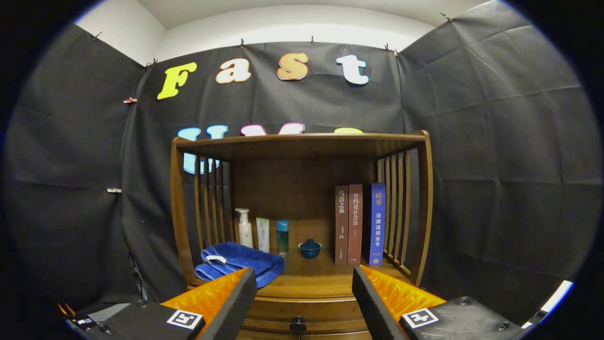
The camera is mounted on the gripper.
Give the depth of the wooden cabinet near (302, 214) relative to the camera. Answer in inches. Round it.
Close to 28 in.

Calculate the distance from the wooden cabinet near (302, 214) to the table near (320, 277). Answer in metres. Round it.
About 0.29 m.

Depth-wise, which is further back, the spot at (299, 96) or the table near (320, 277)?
Probably the spot at (299, 96).

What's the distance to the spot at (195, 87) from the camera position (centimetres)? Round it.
Estimated at 117 cm.

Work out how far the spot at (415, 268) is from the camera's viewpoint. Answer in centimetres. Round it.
I'd say 36 cm.

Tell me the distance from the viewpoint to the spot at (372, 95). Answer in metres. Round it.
Approximately 1.21 m.

